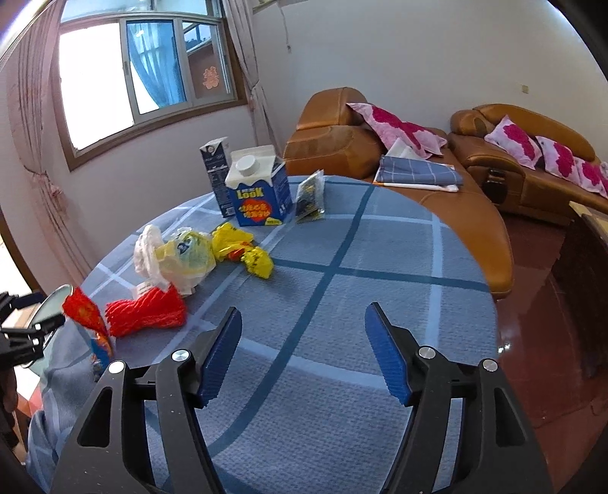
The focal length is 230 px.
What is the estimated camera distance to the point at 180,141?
1.477m

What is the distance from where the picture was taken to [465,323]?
146 millimetres

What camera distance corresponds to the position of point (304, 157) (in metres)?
1.058

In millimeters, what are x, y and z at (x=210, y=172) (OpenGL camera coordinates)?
(-145, 123, -343)

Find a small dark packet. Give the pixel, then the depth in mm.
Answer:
[310, 198], 345 mm

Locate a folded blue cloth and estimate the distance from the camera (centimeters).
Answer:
[418, 175], 87.5 centimeters

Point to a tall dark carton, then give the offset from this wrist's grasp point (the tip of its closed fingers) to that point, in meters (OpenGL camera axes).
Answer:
(216, 171), offset (-0.136, 0.161, -0.214)

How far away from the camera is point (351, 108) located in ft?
3.776

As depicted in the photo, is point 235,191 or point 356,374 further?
point 235,191

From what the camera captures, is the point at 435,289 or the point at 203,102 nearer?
the point at 435,289

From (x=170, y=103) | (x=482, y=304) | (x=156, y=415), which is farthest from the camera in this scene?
(x=170, y=103)

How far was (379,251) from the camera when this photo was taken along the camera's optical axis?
0.804ft

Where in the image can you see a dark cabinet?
(585, 285)

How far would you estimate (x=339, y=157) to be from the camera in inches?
39.64

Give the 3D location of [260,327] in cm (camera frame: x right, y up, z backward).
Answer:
(-3.5, -6.8, -19.5)

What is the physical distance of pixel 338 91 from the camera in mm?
1277

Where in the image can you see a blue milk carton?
(258, 193)

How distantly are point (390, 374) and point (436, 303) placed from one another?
124 mm

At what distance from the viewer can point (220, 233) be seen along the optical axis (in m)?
0.273

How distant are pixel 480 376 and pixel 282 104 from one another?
107.55 inches

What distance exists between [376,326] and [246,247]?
0.624ft

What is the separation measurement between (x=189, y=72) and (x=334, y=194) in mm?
1992
